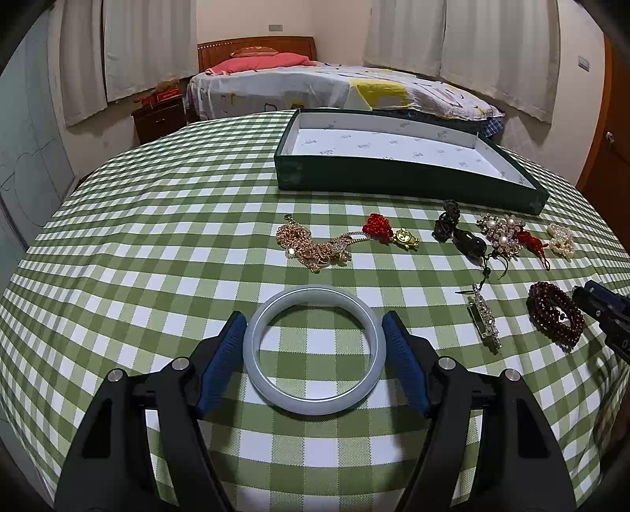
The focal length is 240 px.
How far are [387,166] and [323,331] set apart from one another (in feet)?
0.485

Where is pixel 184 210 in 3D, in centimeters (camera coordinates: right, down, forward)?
(-12.3, -4.1, 20.2)

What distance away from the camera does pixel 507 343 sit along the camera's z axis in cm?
10.9

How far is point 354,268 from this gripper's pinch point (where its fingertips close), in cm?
4.4

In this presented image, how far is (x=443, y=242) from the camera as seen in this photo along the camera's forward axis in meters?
0.174

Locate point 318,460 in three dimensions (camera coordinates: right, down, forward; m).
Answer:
(0.001, 0.088, 0.076)

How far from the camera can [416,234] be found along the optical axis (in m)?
0.179

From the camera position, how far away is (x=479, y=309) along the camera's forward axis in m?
0.121

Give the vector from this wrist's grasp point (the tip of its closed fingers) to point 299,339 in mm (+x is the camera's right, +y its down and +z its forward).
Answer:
(-8, 9, -10)

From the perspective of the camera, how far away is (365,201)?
0.689 ft

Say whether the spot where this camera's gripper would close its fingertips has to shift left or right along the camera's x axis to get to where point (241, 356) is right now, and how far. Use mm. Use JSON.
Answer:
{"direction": "left", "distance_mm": 35}

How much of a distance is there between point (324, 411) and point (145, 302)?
130mm

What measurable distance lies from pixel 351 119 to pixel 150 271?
13.88 inches

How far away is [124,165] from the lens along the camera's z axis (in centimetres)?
32.0

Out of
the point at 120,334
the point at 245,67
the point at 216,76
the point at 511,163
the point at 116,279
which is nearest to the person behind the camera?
the point at 120,334

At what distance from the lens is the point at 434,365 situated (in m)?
0.069

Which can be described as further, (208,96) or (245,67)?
(245,67)

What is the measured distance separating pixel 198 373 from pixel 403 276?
0.129m

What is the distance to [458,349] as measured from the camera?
11.2cm

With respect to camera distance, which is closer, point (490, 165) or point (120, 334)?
point (120, 334)

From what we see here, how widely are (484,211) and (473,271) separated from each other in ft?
0.338

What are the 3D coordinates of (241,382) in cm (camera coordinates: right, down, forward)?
(-3.6, 6.2, 10.2)

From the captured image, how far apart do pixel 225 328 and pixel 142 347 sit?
6.9cm

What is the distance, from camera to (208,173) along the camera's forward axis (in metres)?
0.255

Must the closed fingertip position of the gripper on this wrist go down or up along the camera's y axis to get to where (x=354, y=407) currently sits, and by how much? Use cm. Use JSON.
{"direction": "down", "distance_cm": 3.5}

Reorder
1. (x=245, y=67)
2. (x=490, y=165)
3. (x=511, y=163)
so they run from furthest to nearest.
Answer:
(x=245, y=67)
(x=490, y=165)
(x=511, y=163)

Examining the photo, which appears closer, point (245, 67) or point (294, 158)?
point (294, 158)
